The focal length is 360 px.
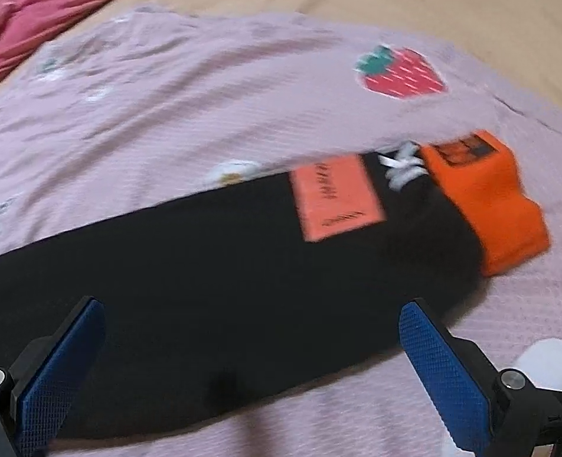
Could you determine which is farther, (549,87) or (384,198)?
(549,87)

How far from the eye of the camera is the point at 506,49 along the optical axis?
256 millimetres

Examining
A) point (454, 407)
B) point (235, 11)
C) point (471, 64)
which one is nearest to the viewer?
point (454, 407)

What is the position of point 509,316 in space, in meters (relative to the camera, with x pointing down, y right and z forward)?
(0.042, 0.105, 0.139)

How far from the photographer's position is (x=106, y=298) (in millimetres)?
187

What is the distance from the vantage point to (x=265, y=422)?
13.9cm

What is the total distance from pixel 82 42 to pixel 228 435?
1.909ft

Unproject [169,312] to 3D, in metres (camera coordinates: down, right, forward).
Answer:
(0.044, -0.056, 0.177)

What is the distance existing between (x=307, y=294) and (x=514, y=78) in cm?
24.1

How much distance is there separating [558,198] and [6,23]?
1032mm

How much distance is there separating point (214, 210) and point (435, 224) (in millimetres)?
124

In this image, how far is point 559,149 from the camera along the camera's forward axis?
0.178 meters

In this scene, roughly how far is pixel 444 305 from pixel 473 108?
14.5 cm

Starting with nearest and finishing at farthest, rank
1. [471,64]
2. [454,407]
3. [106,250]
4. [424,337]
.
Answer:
[454,407], [424,337], [106,250], [471,64]

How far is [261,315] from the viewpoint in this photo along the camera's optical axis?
169 millimetres

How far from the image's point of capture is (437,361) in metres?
0.089

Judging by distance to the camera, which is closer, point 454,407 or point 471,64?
point 454,407

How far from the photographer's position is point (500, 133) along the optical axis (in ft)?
0.647

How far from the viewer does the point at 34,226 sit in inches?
9.48

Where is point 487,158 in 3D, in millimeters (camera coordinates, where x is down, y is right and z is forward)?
(-35, 110, 168)

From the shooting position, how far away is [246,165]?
23.0 cm

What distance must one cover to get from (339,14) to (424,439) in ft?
1.289
